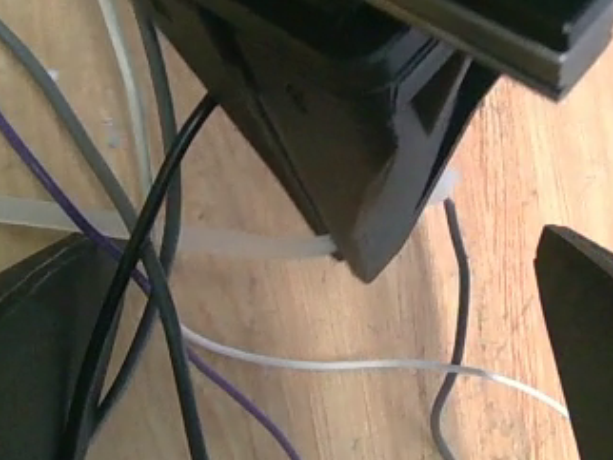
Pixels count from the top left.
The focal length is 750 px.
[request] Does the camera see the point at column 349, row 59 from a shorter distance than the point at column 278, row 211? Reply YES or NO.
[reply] YES
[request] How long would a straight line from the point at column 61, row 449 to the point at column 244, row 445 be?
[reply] 64mm
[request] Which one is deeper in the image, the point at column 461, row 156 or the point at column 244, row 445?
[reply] the point at column 461, row 156
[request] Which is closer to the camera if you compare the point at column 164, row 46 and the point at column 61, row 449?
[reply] the point at column 61, row 449
